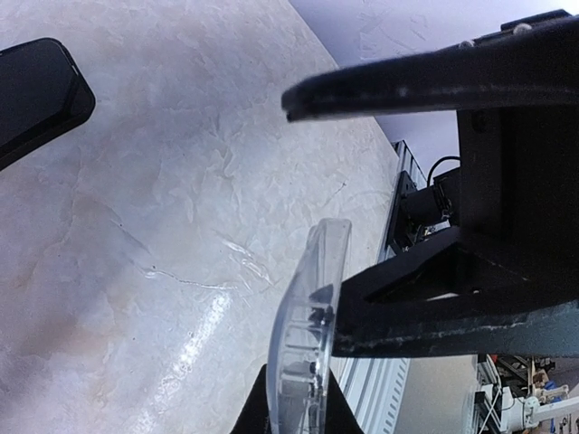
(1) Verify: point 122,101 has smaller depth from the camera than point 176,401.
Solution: No.
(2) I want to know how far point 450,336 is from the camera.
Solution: 6.7 centimeters.
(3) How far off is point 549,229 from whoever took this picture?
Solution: 7.4 centimeters.
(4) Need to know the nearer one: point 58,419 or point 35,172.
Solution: Point 58,419.
